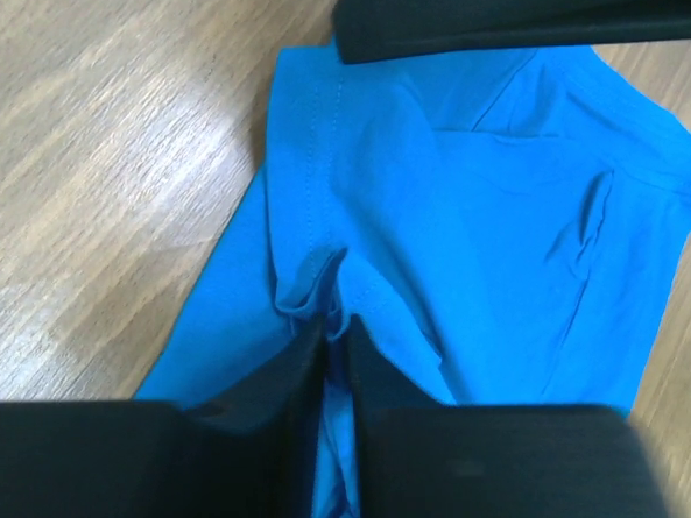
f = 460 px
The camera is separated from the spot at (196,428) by 3.3 centimeters.
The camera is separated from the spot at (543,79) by 21.1 centimeters.
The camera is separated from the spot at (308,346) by 10.9 centimeters.
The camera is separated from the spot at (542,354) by 20.8 centimeters.
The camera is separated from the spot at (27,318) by 12.7 centimeters.
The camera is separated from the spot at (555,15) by 9.3 centimeters.
